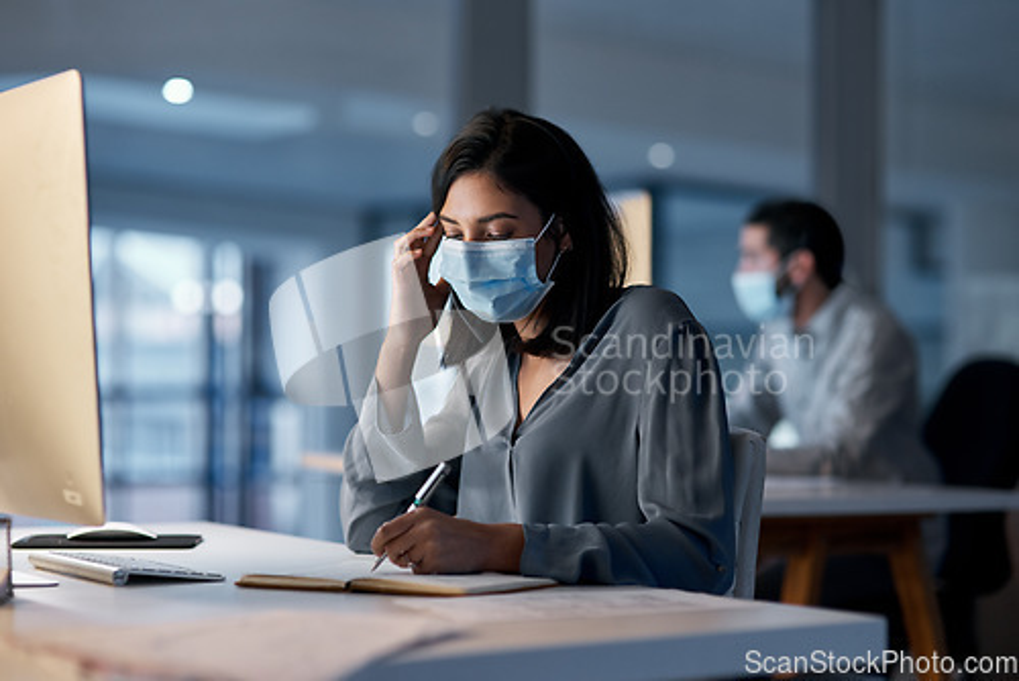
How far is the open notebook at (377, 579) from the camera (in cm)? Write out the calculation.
Opposite edges: (250, 573), (555, 585)
Actual size ≈ 27.4 cm
Apparent size = √((555 − 250)² + (585 − 573)²) = 305 px
Focal length ≈ 2280 px
Distance from the camera = focal length × actual size ÷ apparent size = 2280 × 27.4 ÷ 305 = 204.8 cm
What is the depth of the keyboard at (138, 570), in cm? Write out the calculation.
Opposite edges: (28, 560), (226, 579)
Actual size ≈ 18.6 cm
Apparent size = √((226 − 28)² + (579 − 560)²) = 199 px
Distance from the camera = focal length × actual size ÷ apparent size = 2280 × 18.6 ÷ 199 = 213.1 cm
